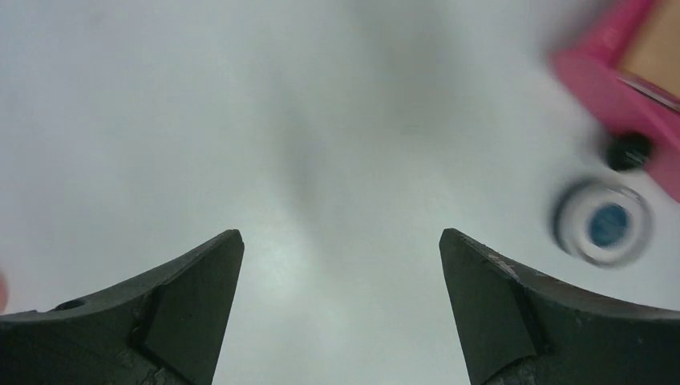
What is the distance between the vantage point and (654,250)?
0.960 feet

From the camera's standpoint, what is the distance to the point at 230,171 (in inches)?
10.63

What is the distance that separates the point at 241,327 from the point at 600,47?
1.125ft

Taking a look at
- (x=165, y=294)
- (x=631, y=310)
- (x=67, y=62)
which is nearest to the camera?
(x=631, y=310)

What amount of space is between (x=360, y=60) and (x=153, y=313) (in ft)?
0.768

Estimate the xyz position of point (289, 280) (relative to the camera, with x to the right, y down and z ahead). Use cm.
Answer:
(-4.6, 7.0, 28.1)

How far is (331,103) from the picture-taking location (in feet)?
0.879

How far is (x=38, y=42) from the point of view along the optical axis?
10.02 inches

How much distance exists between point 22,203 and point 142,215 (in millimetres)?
91

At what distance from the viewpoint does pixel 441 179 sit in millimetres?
278

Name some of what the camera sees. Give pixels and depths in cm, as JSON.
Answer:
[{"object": "round silver compact", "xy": [603, 223], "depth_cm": 27.6}]

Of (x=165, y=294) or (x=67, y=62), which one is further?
(x=67, y=62)

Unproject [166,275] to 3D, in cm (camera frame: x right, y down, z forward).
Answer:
(-4.8, 2.2, 9.3)

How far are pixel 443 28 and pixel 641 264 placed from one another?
0.260m

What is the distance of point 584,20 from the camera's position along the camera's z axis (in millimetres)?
269

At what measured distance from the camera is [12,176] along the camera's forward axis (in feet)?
0.864

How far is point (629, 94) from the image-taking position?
24.0 cm

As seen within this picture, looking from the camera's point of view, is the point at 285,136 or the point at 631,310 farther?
the point at 285,136
